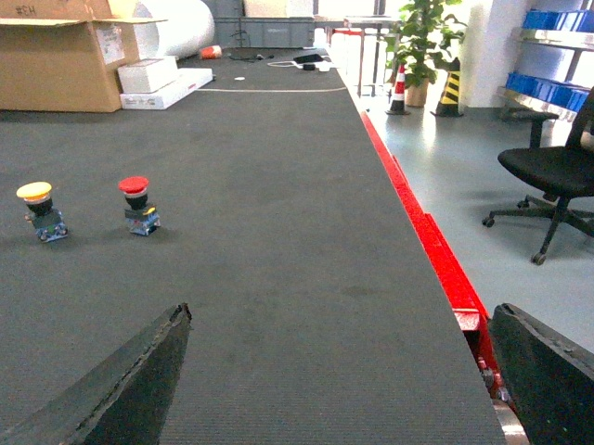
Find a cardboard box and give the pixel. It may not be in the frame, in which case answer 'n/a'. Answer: (64, 55)
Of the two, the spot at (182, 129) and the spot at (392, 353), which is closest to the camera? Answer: spot at (392, 353)
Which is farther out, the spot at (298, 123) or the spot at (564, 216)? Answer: spot at (564, 216)
